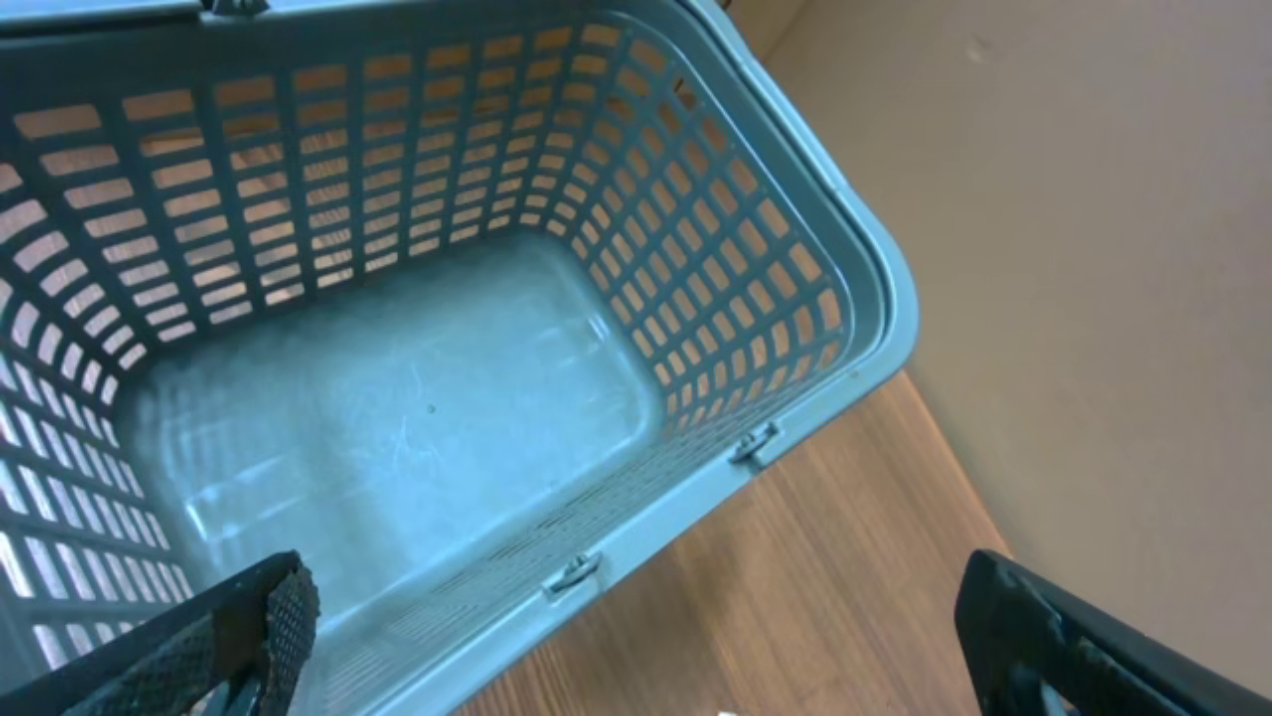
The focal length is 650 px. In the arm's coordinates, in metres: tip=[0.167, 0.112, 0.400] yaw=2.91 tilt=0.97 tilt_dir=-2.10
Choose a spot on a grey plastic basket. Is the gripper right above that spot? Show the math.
Grey plastic basket: pixel (466, 418)
Spot straight below the gripper: (463, 634)
Offset right in the picture ≈ 0.023 m
Offset up in the picture ≈ 0.166 m
Picture right, in the arm's axes = (cos(yaw), sin(yaw)) = (cos(2.91), sin(2.91)) = (-0.973, 0.230)
Picture up, in the arm's axes = (-sin(yaw), cos(yaw)) = (-0.230, -0.973)
Move = offset right · picture right + offset up · picture up = 0.023 · (-0.973, 0.230) + 0.166 · (-0.230, -0.973) = (-0.061, -0.156) m
Goal = tip + move = (0.167, 0.112) + (-0.061, -0.156) = (0.106, -0.044) m
Length of the move = √((-0.061)² + (-0.156)²) = 0.168 m
Lined up (within 0.02 m)? 0.168 ≥ 0.02, so no
